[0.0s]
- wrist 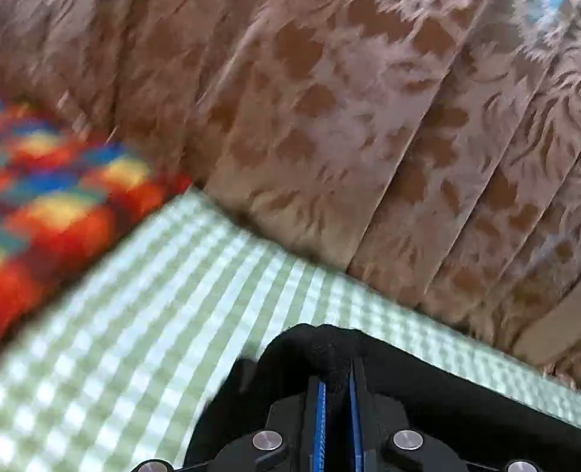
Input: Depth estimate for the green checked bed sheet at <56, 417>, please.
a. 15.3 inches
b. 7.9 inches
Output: b. 7.9 inches
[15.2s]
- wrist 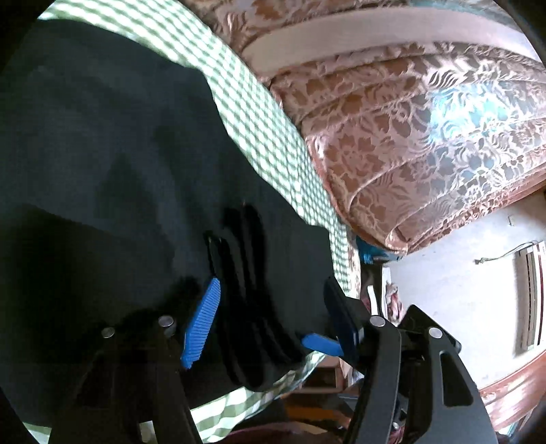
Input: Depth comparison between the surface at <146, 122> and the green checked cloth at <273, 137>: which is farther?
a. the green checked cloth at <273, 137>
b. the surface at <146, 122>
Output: a. the green checked cloth at <273, 137>
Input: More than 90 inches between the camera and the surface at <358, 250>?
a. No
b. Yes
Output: a. No
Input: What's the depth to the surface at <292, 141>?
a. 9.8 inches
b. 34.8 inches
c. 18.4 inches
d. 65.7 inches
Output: c. 18.4 inches
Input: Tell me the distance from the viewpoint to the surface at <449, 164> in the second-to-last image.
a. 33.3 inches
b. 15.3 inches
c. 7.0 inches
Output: b. 15.3 inches
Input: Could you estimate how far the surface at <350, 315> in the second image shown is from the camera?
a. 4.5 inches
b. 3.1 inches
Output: b. 3.1 inches
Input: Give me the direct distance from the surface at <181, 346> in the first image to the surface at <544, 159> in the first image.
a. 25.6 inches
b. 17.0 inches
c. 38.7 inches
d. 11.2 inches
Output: b. 17.0 inches
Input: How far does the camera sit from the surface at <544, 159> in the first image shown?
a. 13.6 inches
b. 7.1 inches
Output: a. 13.6 inches
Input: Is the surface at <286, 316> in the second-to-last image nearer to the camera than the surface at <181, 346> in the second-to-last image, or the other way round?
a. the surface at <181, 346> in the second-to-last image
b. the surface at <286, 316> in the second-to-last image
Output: a. the surface at <181, 346> in the second-to-last image
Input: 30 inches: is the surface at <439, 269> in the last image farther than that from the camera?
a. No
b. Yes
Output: b. Yes
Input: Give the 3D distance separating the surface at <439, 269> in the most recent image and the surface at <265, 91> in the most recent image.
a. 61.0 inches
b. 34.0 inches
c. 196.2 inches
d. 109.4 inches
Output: a. 61.0 inches
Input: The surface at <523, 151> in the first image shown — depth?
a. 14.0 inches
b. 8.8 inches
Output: a. 14.0 inches
